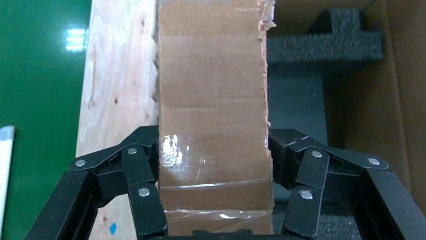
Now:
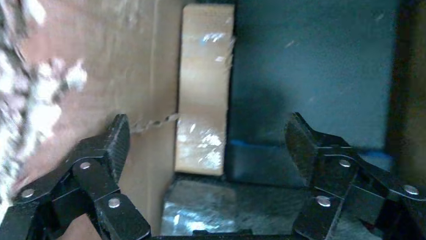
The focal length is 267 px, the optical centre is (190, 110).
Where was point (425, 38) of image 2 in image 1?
[341, 104]
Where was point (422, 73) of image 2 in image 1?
[344, 125]
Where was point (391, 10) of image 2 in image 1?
[320, 89]
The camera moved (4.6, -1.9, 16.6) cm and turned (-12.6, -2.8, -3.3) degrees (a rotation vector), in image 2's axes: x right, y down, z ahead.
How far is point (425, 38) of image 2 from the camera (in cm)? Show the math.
Match in image 1: (341, 104)
Lens distortion: small
Corrected for the turn = (341, 104) rotated by (12.6, 2.8, 3.3) degrees = (365, 53)
Shift in x = 365 − 425 = -60 px
Pixels from centre = 365 − 190 = 175 px
Depth = (focal length × move right − pixels from centre × move ahead) / shift = (267 × 4.6 − 175 × 16.6) / (-60) = (1228.2 − 2905) / (-60) = -1676.8 / (-60) = 27.9 cm
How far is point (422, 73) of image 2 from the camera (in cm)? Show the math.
Match in image 1: (344, 125)
Lens distortion: small
Corrected for the turn = (344, 125) rotated by (12.6, 2.8, 3.3) degrees = (364, 75)
Shift in x = 364 − 422 = -58 px
Pixels from centre = 364 − 190 = 174 px
Depth = (focal length × move right − pixels from centre × move ahead) / shift = (267 × 4.6 − 174 × 16.6) / (-58) = (1228.2 − 2888.4) / (-58) = -1660.2 / (-58) = 28.6 cm
